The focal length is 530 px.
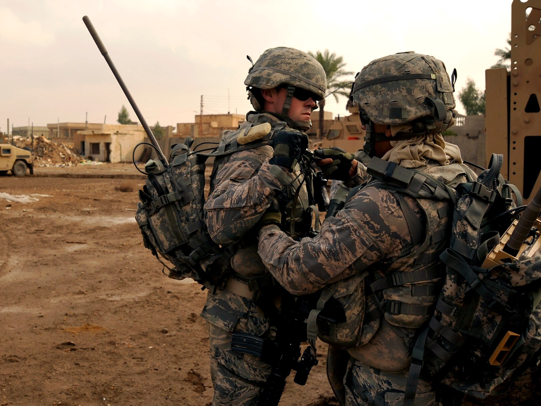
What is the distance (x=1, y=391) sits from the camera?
4.11 meters

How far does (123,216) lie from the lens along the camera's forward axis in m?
12.7

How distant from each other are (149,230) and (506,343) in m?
1.86

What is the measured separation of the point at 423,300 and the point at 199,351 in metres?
3.42

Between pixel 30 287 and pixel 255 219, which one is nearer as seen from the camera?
pixel 255 219

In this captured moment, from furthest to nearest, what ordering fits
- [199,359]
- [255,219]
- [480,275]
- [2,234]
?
[2,234] > [199,359] > [255,219] > [480,275]

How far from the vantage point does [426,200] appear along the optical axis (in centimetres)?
210

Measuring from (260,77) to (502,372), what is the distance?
1794 millimetres

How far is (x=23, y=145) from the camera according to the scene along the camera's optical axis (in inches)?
1665

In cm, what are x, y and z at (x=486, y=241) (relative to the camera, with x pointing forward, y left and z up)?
(202, -81, -15)

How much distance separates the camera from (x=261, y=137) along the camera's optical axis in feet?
8.34

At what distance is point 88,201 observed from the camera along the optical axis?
15.0 metres

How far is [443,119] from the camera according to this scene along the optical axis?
218 centimetres

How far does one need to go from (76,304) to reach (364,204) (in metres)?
5.21

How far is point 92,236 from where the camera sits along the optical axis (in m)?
10.3

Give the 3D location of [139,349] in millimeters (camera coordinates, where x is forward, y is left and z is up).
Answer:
(5100, 1283, -1430)

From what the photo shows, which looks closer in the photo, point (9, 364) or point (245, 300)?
point (245, 300)

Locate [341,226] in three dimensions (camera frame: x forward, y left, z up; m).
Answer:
(2.09, -0.28, -0.09)

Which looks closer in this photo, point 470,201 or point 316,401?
point 470,201

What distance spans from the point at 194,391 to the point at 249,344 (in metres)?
1.88

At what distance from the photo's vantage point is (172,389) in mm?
4339

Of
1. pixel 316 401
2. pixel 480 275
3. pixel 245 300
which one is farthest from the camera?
pixel 316 401

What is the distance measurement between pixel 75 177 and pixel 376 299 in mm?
24634
